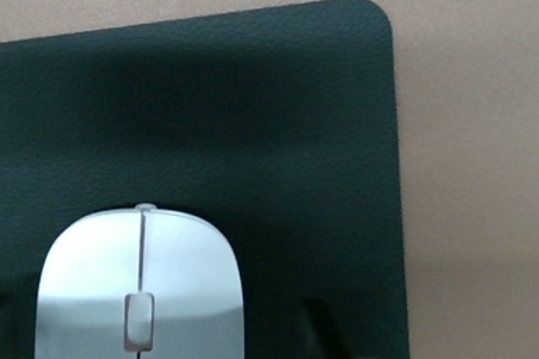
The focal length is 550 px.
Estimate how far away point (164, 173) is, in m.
0.156
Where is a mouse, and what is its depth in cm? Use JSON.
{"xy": [138, 335], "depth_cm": 14.5}
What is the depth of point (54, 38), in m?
0.149
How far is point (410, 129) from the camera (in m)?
0.156
